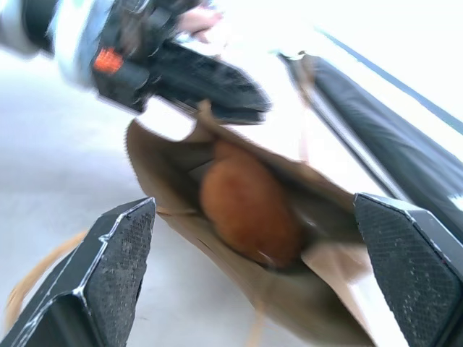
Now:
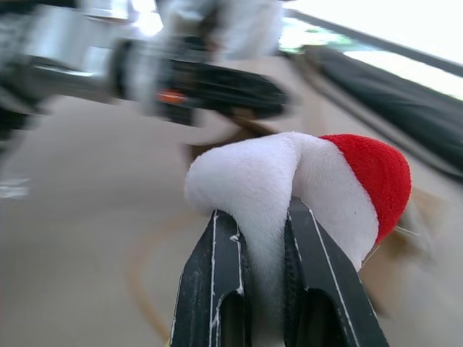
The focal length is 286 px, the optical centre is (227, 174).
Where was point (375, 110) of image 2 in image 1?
[361, 138]
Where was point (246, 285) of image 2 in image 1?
on the gripper
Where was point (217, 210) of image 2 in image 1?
on the gripper
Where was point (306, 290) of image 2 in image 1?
on the gripper
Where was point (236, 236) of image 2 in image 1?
on the gripper
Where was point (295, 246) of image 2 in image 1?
on the gripper
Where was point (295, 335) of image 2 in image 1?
on the gripper
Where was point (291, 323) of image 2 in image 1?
on the gripper
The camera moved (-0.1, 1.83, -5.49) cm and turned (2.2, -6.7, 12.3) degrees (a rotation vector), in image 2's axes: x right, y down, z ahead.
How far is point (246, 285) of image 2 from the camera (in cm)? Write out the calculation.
In image 1: it moves with the camera, so can't triangulate
Estimated depth ≈ 6.1 cm
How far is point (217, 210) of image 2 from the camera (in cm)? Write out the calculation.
In image 1: it moves with the camera, so can't triangulate
Estimated depth ≈ 8.0 cm
